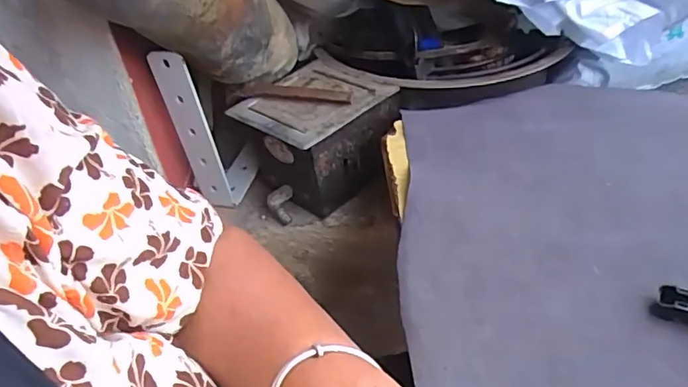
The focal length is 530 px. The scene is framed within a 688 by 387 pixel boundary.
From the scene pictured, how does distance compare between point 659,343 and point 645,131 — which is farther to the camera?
point 645,131

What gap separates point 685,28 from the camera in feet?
2.14

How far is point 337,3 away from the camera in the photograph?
0.59m

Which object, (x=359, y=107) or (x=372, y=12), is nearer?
(x=359, y=107)

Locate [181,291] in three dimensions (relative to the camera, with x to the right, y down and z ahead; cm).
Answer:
(-8.6, 5.2, 27.9)

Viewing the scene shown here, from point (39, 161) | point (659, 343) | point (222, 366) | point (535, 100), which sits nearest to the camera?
point (39, 161)

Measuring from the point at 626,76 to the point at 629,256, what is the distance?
0.37 m

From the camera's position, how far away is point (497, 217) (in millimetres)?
431

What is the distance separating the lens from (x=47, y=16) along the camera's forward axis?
17.03 inches

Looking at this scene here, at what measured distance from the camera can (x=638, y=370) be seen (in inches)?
12.74

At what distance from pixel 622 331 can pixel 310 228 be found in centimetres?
33.2

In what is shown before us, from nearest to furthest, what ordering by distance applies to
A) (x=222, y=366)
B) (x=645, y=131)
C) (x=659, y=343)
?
(x=222, y=366) < (x=659, y=343) < (x=645, y=131)

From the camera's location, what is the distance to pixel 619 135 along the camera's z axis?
0.52 metres

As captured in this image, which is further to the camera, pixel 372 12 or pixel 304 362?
pixel 372 12

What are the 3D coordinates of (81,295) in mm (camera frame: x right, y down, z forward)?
(-112, 44, 226)

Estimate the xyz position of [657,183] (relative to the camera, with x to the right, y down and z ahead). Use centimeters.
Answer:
(27.2, -0.8, 45.7)

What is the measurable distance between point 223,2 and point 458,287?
0.945ft

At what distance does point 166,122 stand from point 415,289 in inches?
12.61

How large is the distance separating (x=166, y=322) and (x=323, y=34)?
460 millimetres

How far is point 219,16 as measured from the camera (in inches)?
17.18

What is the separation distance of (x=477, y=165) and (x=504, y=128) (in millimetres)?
78

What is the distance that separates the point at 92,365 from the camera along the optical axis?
7.72 inches

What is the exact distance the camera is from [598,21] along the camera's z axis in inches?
22.10
